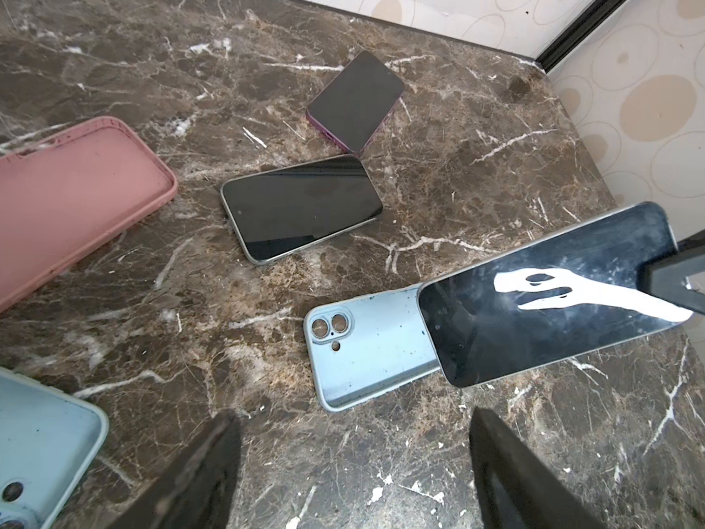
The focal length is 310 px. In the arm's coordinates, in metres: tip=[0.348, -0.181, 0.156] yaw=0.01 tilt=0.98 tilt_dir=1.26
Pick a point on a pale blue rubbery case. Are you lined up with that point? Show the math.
Pale blue rubbery case: pixel (386, 355)
Going straight down, the gripper lands at: (260, 419)
Gap right in the image: about 0.100 m
Gap up in the image: about 0.044 m
Image right, in the arm's axes = (cos(yaw), sin(yaw)) = (cos(0.01), sin(0.01)) = (1.000, 0.010)
Image up, in the arm's axes = (-sin(yaw), cos(yaw)) = (-0.010, 1.000)
Move = gap right * image right + gap up * image up = 0.100 * (1.000, 0.010) + 0.044 * (-0.010, 1.000) = (0.100, 0.045) m
Goal = tip + move = (0.348, -0.181) + (0.100, 0.045) = (0.448, -0.136) m
Length of the move = sqrt(0.100^2 + 0.045^2) = 0.110 m
Lined up (within 0.02 m)? 0.110 >= 0.02, so no
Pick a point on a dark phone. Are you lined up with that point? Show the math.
Dark phone: pixel (349, 111)
Going straight down, the gripper lands at: (260, 419)
Gap right in the image: about 0.060 m
Gap up in the image: about 0.284 m
Image right, in the arm's axes = (cos(yaw), sin(yaw)) = (cos(0.01), sin(0.01)) = (1.000, 0.010)
Image up, in the arm's axes = (-sin(yaw), cos(yaw)) = (-0.010, 1.000)
Move = gap right * image right + gap up * image up = 0.060 * (1.000, 0.010) + 0.284 * (-0.010, 1.000) = (0.057, 0.285) m
Goal = tip + move = (0.348, -0.181) + (0.057, 0.285) = (0.405, 0.104) m
Length of the move = sqrt(0.057^2 + 0.285^2) = 0.291 m
Lined up (within 0.02 m)? 0.291 >= 0.02, so no
